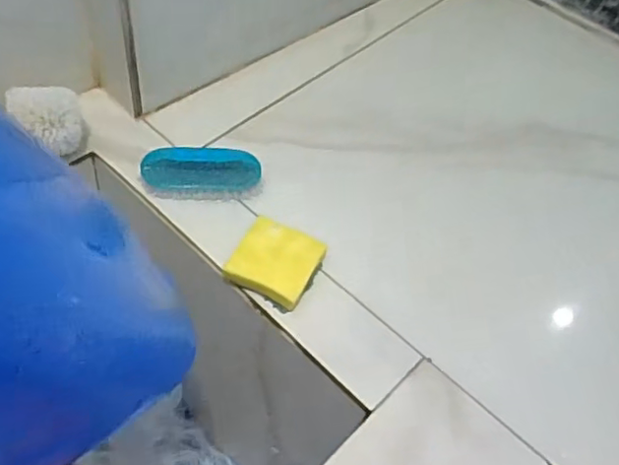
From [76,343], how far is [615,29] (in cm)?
86.4

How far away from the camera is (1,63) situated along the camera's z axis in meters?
0.585

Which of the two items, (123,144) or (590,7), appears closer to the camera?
(123,144)

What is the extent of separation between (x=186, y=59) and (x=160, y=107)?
0.205ft

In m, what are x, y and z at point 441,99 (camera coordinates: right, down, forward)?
(0.162, -0.164, 0.769)

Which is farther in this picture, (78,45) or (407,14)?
(407,14)

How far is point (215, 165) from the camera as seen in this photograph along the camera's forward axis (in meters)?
0.632

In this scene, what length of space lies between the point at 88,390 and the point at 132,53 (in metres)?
0.389

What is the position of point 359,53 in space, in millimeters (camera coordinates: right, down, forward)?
(66, -235, 811)

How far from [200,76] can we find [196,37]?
0.049 m

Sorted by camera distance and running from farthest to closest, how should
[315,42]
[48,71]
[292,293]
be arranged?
[315,42] > [48,71] > [292,293]

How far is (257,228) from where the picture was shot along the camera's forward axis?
58.8 centimetres

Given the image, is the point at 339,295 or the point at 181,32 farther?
the point at 181,32

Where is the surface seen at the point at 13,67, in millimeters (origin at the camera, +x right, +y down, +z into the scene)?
(-297, -166, 595)

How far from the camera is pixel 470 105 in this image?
789 millimetres

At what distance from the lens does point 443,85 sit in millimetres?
794

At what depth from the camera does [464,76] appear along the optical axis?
81.5 cm

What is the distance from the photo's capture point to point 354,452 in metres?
0.497

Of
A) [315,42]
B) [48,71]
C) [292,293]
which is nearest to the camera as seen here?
[292,293]

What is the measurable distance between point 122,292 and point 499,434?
13.68 inches

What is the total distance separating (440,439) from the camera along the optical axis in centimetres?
51.3

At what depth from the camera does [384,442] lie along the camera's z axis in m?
0.504

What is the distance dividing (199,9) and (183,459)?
22.95 inches
